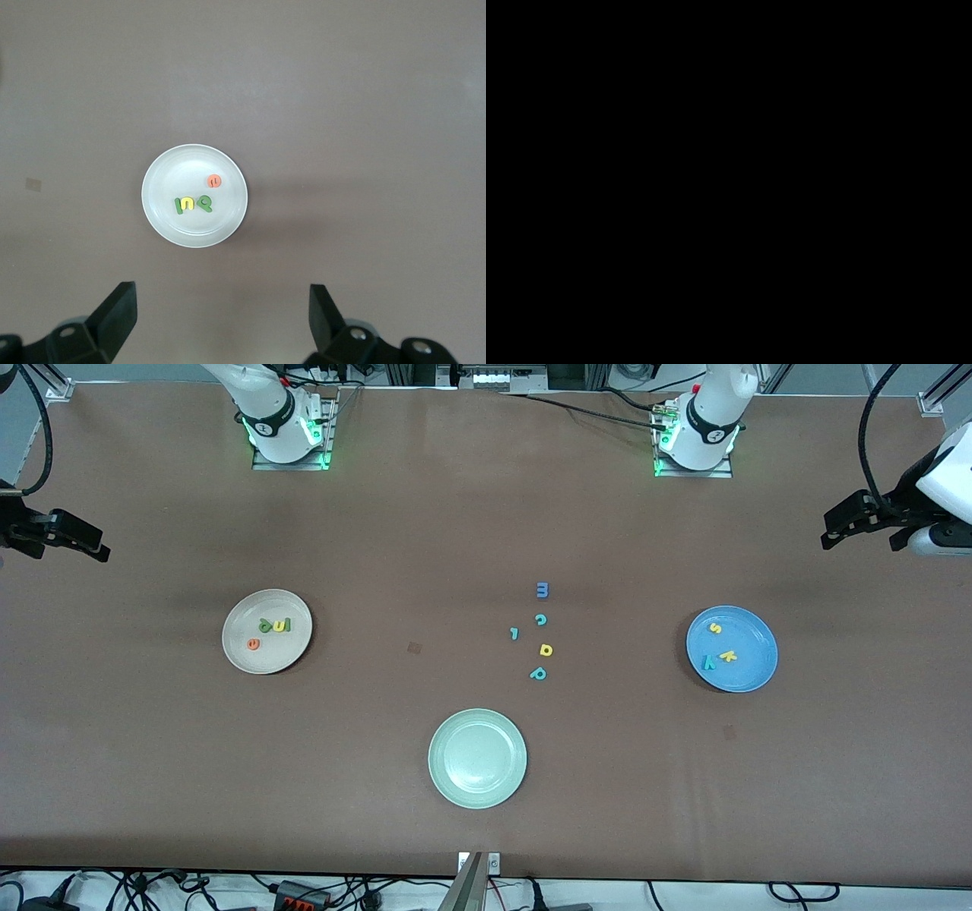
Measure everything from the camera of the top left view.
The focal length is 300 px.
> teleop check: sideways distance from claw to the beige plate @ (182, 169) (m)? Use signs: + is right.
-0.104
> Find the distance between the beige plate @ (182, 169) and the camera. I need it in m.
0.562
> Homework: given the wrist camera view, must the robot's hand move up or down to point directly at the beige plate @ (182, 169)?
up
